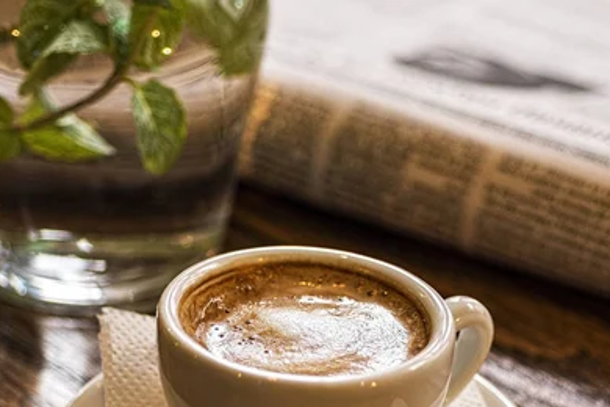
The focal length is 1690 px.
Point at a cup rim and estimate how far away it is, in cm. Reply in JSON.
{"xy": [307, 255], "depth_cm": 43.6}
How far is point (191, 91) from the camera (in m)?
0.506
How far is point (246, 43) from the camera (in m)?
0.508
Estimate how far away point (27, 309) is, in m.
0.519
